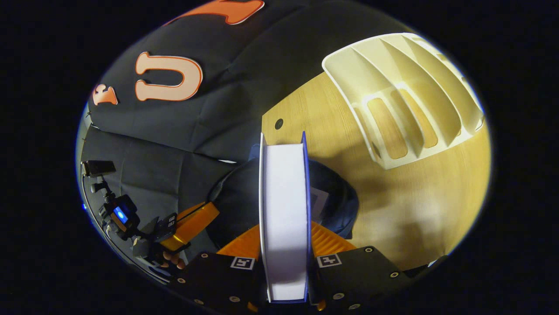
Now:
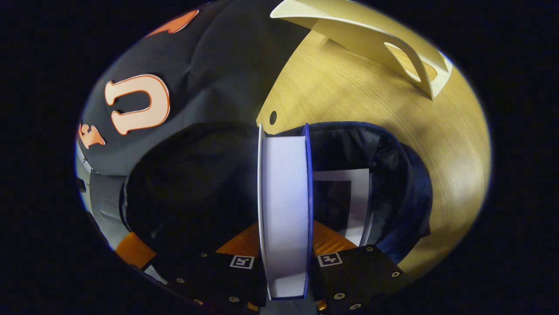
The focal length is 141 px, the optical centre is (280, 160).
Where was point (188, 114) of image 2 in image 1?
[210, 99]
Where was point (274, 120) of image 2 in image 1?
[279, 126]
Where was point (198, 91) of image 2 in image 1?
[226, 84]
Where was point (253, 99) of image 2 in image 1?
[268, 101]
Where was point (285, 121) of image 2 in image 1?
[288, 132]
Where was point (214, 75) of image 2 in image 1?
[246, 76]
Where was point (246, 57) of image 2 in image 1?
[279, 70]
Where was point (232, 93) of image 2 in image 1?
[254, 93]
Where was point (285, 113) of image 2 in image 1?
[290, 126]
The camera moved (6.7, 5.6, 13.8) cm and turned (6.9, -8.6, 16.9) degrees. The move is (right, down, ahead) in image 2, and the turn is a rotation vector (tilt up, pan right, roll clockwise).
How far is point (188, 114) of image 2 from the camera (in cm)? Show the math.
In image 1: (210, 99)
Lens distortion: too large to triangulate
Estimated depth ≈ 43.2 cm
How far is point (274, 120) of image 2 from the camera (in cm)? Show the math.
In image 1: (279, 126)
Lens distortion: too large to triangulate
Estimated depth ≈ 48.6 cm
